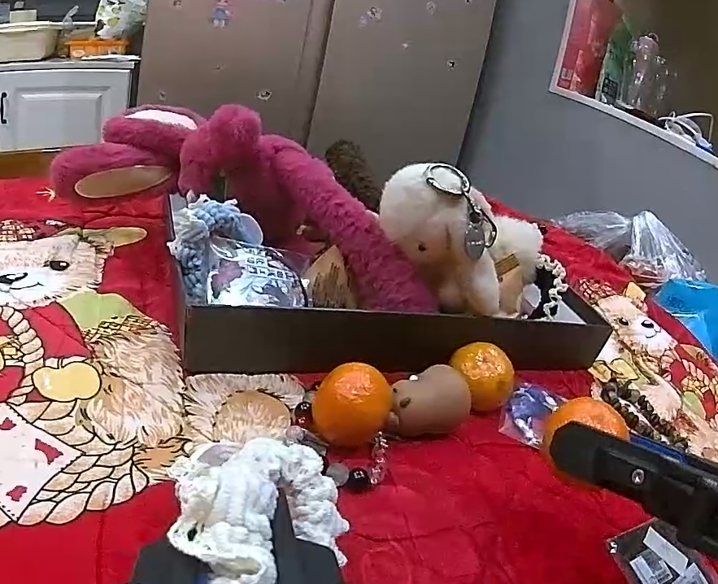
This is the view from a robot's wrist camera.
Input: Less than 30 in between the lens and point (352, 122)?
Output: no
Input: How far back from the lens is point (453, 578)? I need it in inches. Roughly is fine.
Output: 7 in
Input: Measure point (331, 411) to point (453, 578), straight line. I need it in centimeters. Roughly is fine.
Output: 9 cm
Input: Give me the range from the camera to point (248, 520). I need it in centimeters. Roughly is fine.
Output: 9 cm
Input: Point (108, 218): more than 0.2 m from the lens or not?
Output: yes
